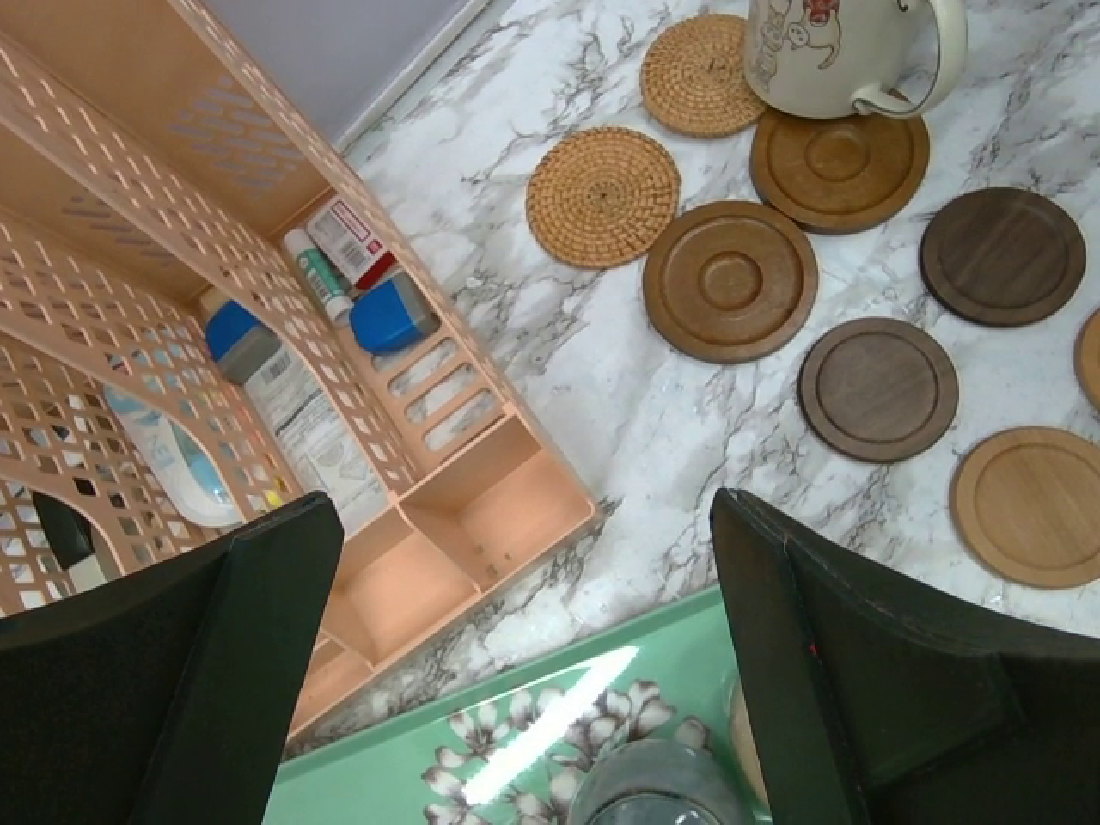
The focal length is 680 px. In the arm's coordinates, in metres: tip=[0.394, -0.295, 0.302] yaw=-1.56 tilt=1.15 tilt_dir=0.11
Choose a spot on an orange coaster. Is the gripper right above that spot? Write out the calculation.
Orange coaster: at (1025, 488)
Spot straight below the gripper: (636, 566)
Gap right in the image ≈ 0.220 m
Gap up in the image ≈ 0.039 m
Image right, in the arm's axes = (cos(yaw), sin(yaw)) = (cos(-1.56), sin(-1.56)) = (0.011, -1.000)
Image up, in the arm's axes = (-sin(yaw), cos(yaw)) = (1.000, 0.011)
Move = gap right × image right + gap up × image up = 0.220 × (0.011, -1.000) + 0.039 × (1.000, 0.011) = (0.041, -0.220) m
New position = tip + move = (0.394, -0.295) + (0.041, -0.220) = (0.435, -0.515) m
Distance to move = √(0.041² + (-0.220)²) = 0.224 m
Lined up (within 0.02 m)? 0.224 ≥ 0.02, so no
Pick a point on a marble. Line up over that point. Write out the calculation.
Marble: at (662, 428)
Spot straight below the gripper: (636, 566)
Gap right in the image ≈ 0.020 m
Gap up in the image ≈ 0.086 m
Image right, in the arm's axes = (cos(yaw), sin(yaw)) = (cos(-1.56), sin(-1.56)) = (0.011, -1.000)
Image up, in the arm's axes = (-sin(yaw), cos(yaw)) = (1.000, 0.011)
Move = gap right × image right + gap up × image up = 0.020 × (0.011, -1.000) + 0.086 × (1.000, 0.011) = (0.086, -0.019) m
New position = tip + move = (0.394, -0.295) + (0.086, -0.019) = (0.480, -0.314) m
Distance to move = √(0.086² + (-0.019)²) = 0.088 m
Lined up to begin with (within 0.02 m)? 0.088 ≥ 0.02, so no
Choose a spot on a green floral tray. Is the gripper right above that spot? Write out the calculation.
Green floral tray: at (502, 751)
Spot straight below the gripper: (636, 566)
Gap right in the image ≈ -0.084 m
Gap up in the image ≈ -0.108 m
Image right, in the arm's axes = (cos(yaw), sin(yaw)) = (cos(-1.56), sin(-1.56)) = (0.011, -1.000)
Image up, in the arm's axes = (-sin(yaw), cos(yaw)) = (1.000, 0.011)
Move = gap right × image right + gap up × image up = -0.084 × (0.011, -1.000) + (-0.108) × (1.000, 0.011) = (-0.109, 0.083) m
New position = tip + move = (0.394, -0.295) + (-0.109, 0.083) = (0.285, -0.212) m
Distance to move = √((-0.109)² + 0.083²) = 0.137 m
Lined up (within 0.02 m)? 0.137 ≥ 0.02, so no
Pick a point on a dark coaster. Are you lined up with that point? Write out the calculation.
Dark coaster: at (1002, 250)
Spot straight below the gripper: (636, 566)
Gap right in the image ≈ 0.229 m
Gap up in the image ≈ 0.183 m
Image right, in the arm's axes = (cos(yaw), sin(yaw)) = (cos(-1.56), sin(-1.56)) = (0.011, -1.000)
Image up, in the arm's axes = (-sin(yaw), cos(yaw)) = (1.000, 0.011)
Move = gap right × image right + gap up × image up = 0.229 × (0.011, -1.000) + 0.183 × (1.000, 0.011) = (0.186, -0.227) m
New position = tip + move = (0.394, -0.295) + (0.186, -0.227) = (0.580, -0.522) m
Distance to move = √(0.186² + (-0.227)²) = 0.293 m
Lined up (within 0.02 m)? 0.293 ≥ 0.02, so no
